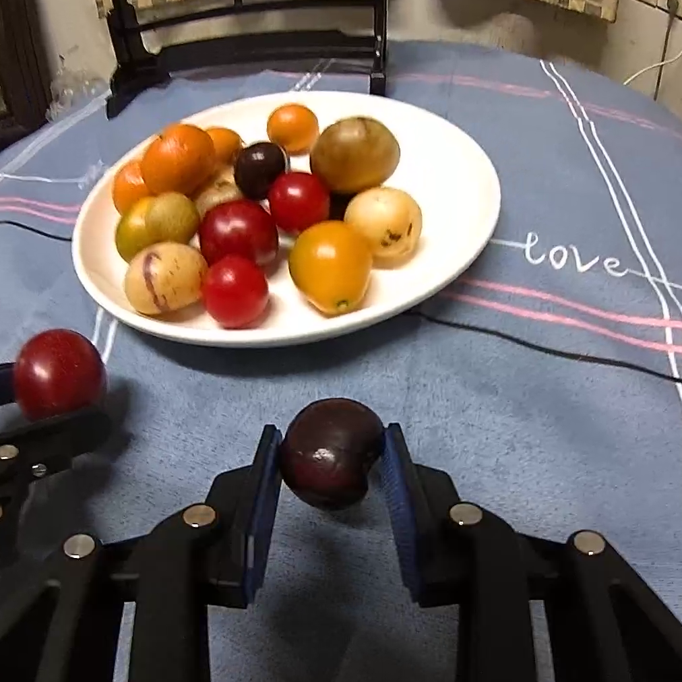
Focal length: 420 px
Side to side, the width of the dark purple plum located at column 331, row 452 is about 0.026m.
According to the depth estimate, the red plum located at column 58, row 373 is 0.128m from the camera.
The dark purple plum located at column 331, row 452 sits 0.106m from the camera.
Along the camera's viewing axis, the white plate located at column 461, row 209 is 0.219m out.
